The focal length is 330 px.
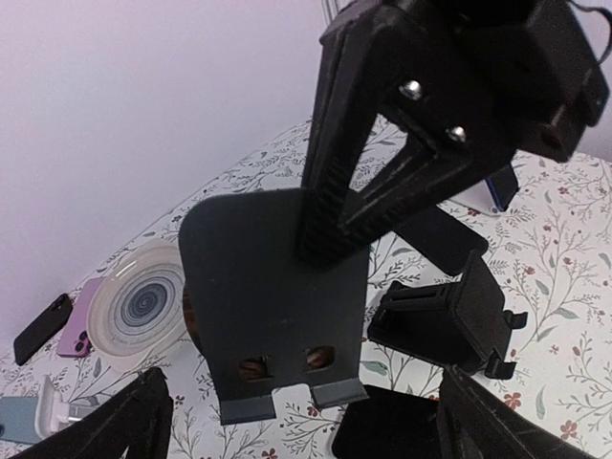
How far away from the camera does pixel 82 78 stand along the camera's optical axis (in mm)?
383

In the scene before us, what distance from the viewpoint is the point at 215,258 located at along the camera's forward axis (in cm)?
10.7

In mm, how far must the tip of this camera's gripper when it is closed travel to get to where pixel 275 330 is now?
33

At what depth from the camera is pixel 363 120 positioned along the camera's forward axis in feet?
0.285

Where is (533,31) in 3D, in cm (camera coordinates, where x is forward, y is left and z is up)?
(5.1, -5.1, 4.3)

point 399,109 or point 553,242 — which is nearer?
point 399,109

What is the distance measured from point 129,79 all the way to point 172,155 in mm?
157

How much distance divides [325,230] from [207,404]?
0.270 m

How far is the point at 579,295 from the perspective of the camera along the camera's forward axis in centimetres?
25.9

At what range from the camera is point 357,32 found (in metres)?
0.080

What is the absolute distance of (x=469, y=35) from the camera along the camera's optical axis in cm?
6.8

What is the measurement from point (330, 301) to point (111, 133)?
0.488 metres

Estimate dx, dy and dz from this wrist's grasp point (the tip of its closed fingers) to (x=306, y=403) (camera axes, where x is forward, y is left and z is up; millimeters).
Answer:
(172, -3, -110)

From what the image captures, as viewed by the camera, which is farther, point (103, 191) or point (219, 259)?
point (103, 191)

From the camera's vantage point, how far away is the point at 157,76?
1.539ft

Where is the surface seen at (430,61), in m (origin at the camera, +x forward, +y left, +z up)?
(0.075, -0.034, 0.043)

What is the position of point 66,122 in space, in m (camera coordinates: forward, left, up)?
(0.388, 0.358, 0.154)

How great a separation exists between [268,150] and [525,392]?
0.594 meters

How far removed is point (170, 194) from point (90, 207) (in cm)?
15.2

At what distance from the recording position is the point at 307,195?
10.4 centimetres

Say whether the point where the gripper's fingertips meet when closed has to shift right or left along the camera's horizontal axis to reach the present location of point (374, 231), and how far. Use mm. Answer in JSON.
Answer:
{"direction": "right", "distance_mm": 24}

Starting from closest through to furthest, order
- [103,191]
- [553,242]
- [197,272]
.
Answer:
[197,272] → [553,242] → [103,191]

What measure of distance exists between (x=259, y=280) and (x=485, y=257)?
316 millimetres

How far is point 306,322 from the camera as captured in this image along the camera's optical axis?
4.91 inches

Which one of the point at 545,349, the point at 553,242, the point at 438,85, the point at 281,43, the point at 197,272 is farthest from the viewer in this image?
the point at 281,43

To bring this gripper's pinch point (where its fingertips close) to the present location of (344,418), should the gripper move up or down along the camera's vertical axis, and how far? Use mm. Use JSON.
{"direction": "down", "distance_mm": 110}

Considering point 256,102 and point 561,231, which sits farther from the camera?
point 256,102
